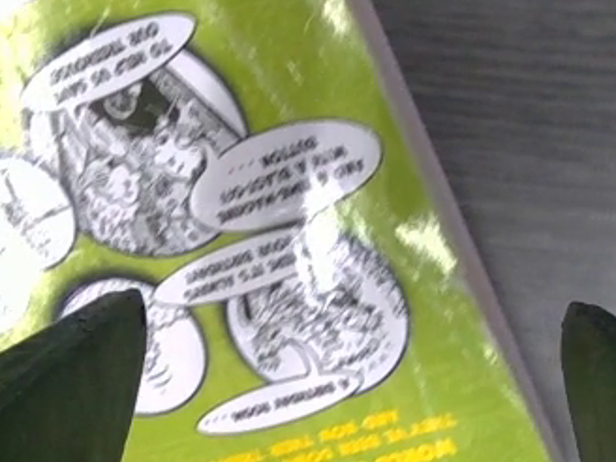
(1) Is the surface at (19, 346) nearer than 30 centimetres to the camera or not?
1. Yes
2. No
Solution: 1.
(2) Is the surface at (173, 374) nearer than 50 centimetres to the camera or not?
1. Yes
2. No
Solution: 1.
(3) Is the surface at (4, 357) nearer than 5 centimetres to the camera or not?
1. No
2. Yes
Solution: 1.
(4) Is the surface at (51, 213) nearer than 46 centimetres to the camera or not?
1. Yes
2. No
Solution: 1.
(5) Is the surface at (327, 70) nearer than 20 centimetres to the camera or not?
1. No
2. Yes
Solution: 2.
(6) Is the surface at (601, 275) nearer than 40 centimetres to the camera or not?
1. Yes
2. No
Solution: 1.
